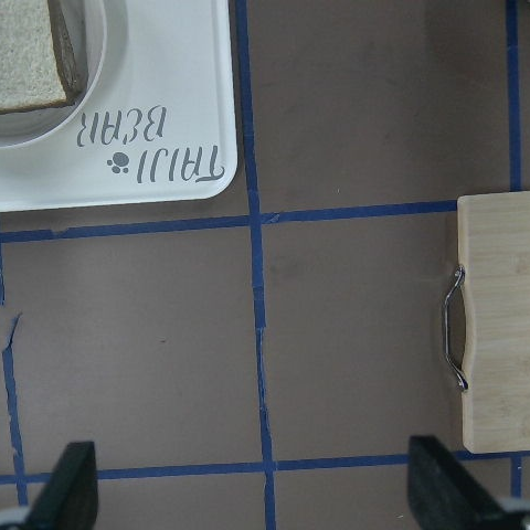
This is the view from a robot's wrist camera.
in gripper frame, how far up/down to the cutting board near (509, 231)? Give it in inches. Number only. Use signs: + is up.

2.1

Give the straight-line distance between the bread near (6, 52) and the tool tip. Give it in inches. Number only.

15.7

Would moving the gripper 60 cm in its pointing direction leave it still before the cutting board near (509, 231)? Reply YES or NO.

NO

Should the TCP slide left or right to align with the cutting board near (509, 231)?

right

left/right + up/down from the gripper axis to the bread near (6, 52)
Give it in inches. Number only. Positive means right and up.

-7.2, 8.0

